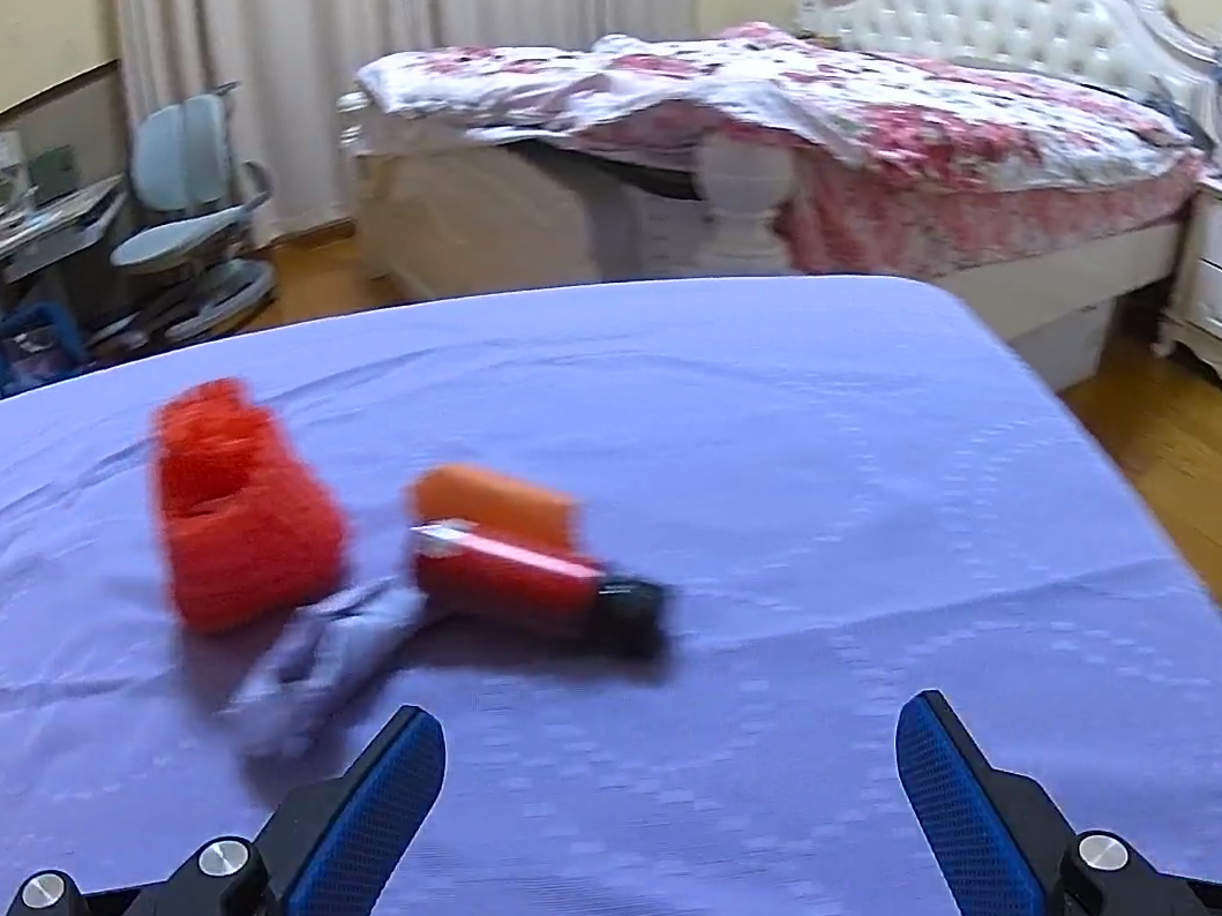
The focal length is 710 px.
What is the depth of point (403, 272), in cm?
185.0
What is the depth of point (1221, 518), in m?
1.101
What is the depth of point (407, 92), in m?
1.320
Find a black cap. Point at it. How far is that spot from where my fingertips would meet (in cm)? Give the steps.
Where the fingertips would meet: pixel (661, 713), depth ≈ 13.1 cm
Black cap: pixel (629, 608), depth ≈ 17.9 cm
Forward = object depth - fingertip depth = 17.9 - 13.1 = 4.8 cm
Right of the fingertips ≈ -0.8 cm
Down from the fingertips ≈ -1.5 cm
Straight-line distance = √(forward² + right² + down²) = √(4.8² + (-0.8)² + (-1.5)²) = 5.1 cm
